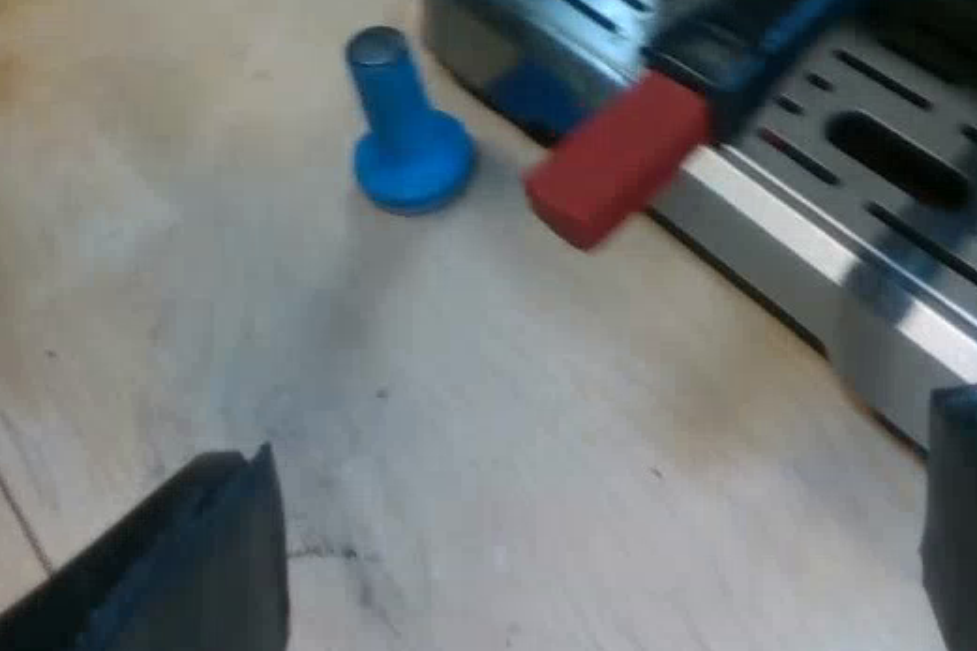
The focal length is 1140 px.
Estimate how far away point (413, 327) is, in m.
0.436
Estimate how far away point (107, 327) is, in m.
0.451
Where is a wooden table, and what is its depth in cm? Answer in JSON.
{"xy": [180, 2], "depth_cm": 57.2}
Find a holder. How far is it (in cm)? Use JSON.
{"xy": [616, 158], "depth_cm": 27.1}
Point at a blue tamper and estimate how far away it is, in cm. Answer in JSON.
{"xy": [405, 134], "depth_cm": 44.9}
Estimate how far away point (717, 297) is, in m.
0.429
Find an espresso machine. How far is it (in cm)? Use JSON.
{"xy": [931, 246], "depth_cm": 36.4}
